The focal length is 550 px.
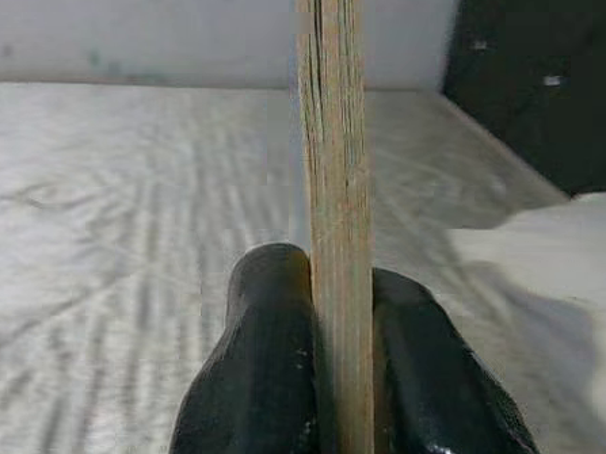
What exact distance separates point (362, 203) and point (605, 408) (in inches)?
20.32

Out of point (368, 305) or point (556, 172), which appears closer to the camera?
point (368, 305)

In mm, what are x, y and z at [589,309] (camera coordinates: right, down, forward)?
(284, 82, 550)

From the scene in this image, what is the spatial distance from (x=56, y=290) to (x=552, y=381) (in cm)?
57.4

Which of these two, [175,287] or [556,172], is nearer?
[175,287]

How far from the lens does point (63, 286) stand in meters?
0.667

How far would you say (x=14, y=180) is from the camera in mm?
874

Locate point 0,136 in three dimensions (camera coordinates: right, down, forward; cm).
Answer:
(-55.5, -16.6, 100.1)

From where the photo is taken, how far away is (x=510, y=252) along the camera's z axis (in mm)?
670

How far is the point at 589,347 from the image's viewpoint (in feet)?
1.737

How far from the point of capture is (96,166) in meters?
0.938

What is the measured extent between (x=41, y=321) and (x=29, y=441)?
0.531ft

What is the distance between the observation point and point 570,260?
609 mm

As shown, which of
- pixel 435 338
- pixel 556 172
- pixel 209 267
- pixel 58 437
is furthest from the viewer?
pixel 556 172

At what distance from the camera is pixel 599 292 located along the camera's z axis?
0.556 m

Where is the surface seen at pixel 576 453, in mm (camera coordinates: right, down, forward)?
(269, 223, 538)

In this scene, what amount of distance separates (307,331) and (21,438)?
0.520 meters

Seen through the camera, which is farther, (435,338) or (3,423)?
(3,423)

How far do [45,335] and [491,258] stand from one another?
0.530 meters

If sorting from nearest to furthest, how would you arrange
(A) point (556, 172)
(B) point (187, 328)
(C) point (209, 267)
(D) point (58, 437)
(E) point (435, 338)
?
(E) point (435, 338) → (D) point (58, 437) → (B) point (187, 328) → (C) point (209, 267) → (A) point (556, 172)

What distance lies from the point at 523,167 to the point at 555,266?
20.67 inches

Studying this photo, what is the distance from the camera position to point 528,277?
0.628 metres

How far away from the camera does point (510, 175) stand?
1.060 metres
